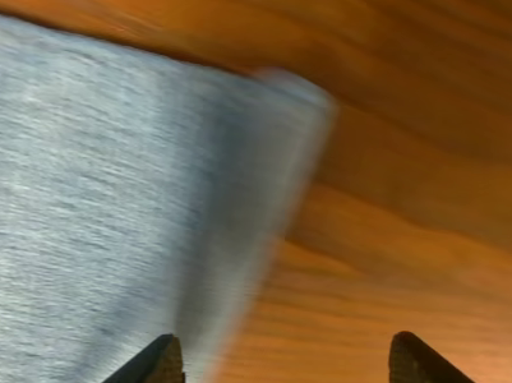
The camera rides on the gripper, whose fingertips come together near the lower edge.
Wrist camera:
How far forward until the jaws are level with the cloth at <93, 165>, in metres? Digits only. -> 0.034
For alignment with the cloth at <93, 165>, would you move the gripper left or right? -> left
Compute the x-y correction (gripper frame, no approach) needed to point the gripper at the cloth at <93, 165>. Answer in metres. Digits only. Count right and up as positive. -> [-0.050, 0.037]
